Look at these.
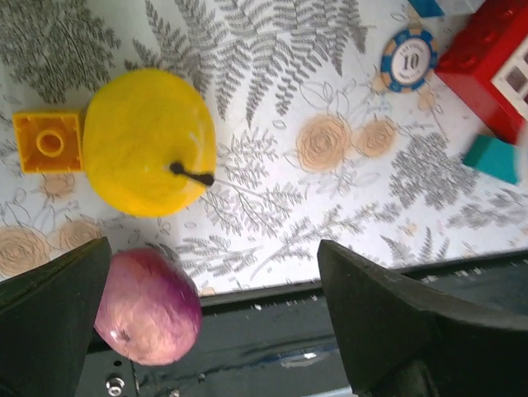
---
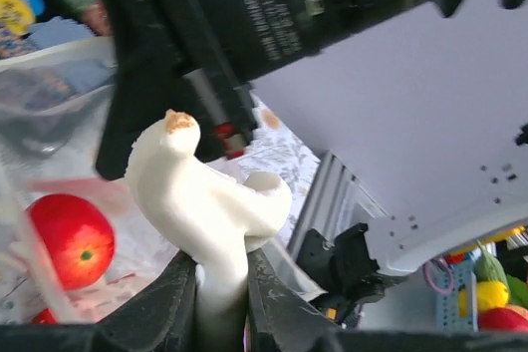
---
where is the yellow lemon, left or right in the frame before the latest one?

left

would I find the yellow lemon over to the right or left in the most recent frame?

right

